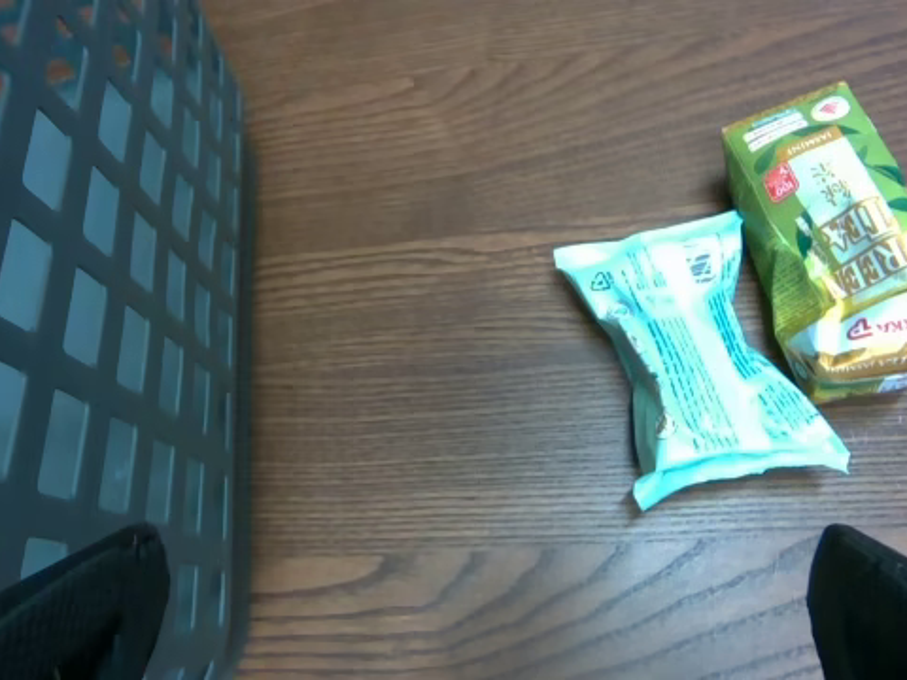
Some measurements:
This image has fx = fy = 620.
**Question:** Would a 20 centimetres advance of the TCP along its approach vector fall short of the teal snack packet at pixel x=728, y=424? True or false?
**Answer:** false

**Question:** How far left or right should I steer the arm to line up with the teal snack packet at pixel x=728, y=424? Tell me briefly.
**Answer:** From here, 9.7 centimetres to the right.

